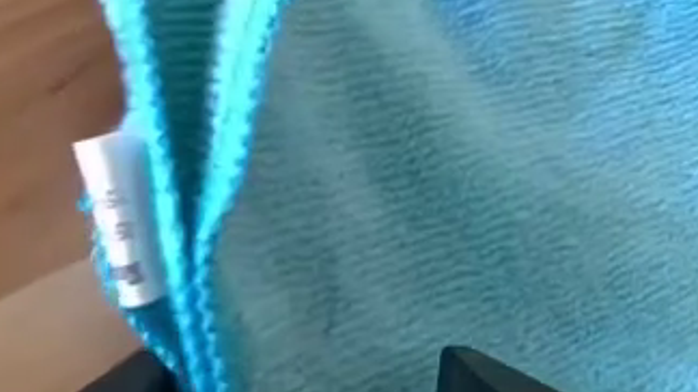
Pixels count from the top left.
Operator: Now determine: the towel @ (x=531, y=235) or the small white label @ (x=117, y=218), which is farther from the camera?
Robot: The towel
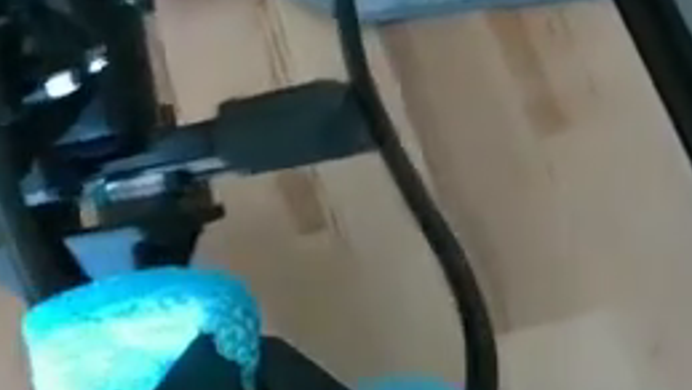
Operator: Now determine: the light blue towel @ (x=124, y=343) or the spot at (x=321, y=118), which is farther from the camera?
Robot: The spot at (x=321, y=118)
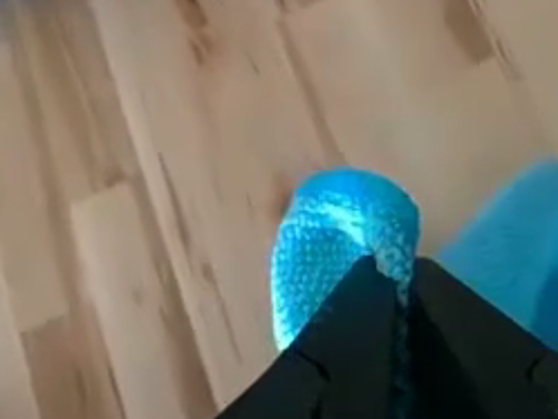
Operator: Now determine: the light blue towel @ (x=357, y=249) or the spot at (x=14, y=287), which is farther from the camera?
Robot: The spot at (x=14, y=287)
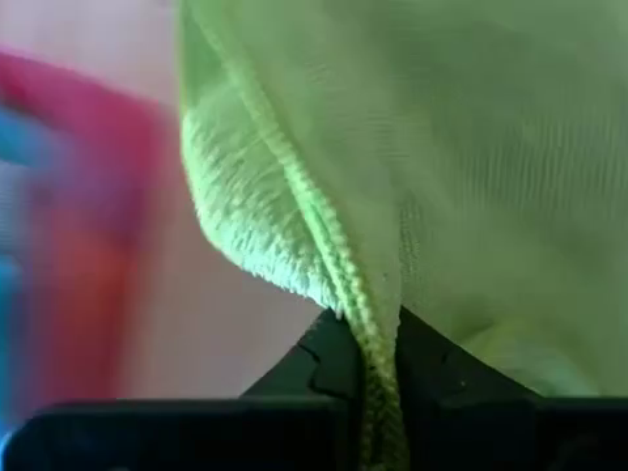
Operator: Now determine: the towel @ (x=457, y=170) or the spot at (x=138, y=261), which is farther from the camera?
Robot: The spot at (x=138, y=261)
